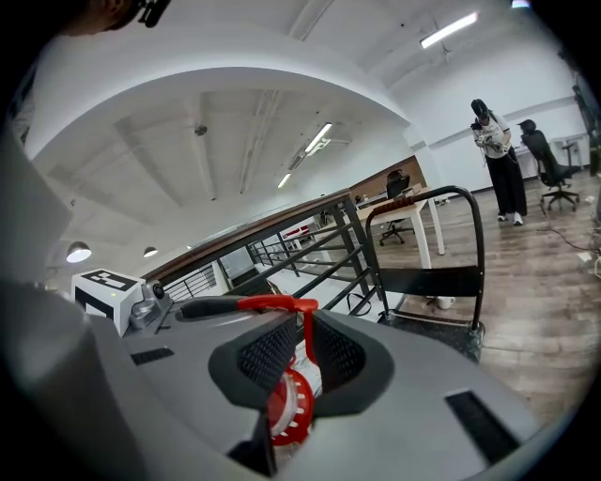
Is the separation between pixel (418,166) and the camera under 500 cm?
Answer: yes
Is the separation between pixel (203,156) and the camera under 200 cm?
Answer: no
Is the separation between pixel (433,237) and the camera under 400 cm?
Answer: yes
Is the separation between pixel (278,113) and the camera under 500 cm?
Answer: yes
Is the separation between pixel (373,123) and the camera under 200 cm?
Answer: no
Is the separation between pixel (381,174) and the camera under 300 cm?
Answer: no
